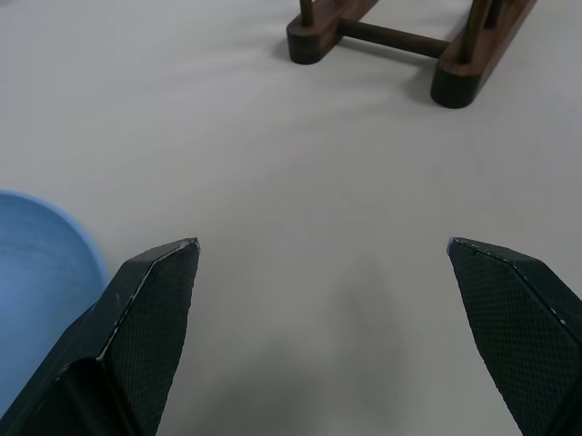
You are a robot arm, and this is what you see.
The surface at column 178, row 247 is at a depth of 3.5 inches.
The surface at column 384, row 33 is at a depth of 8.7 inches.
The surface at column 472, row 272 is at a depth of 3.6 inches.
The surface at column 326, row 38 is at a depth of 9.1 inches.
The surface at column 496, row 305 is at a depth of 3.1 inches.
The surface at column 490, row 85 is at a depth of 8.0 inches.
In camera coordinates, the surface at column 356, row 398 has a depth of 4.4 inches.
The estimated distance from the surface at column 472, row 272 to the surface at column 384, row 33 is 7.3 inches.
